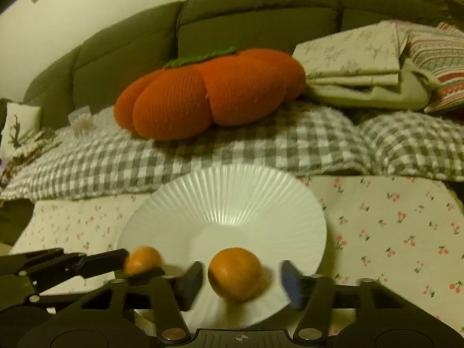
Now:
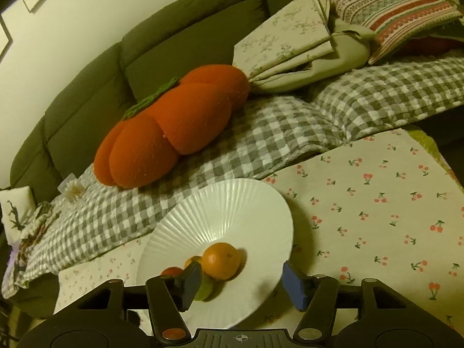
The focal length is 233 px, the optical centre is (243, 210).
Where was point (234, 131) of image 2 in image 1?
[277, 122]
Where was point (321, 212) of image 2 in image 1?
[347, 235]
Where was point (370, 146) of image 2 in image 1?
[410, 187]
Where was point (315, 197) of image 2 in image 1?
[345, 217]
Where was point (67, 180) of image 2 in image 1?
[80, 111]
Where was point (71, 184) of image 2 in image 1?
[82, 117]
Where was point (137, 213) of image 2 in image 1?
[143, 167]
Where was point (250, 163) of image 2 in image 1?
[285, 158]
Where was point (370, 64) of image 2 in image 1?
[425, 112]
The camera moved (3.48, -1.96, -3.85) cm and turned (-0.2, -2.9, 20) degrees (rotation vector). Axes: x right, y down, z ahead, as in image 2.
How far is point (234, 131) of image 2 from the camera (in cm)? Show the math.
In image 1: (277, 122)
Lens distortion: too large to triangulate
Estimated depth ≈ 39.0 cm
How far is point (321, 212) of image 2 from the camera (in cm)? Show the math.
In image 1: (347, 235)
Lens distortion: too large to triangulate
Estimated depth ≈ 26.8 cm
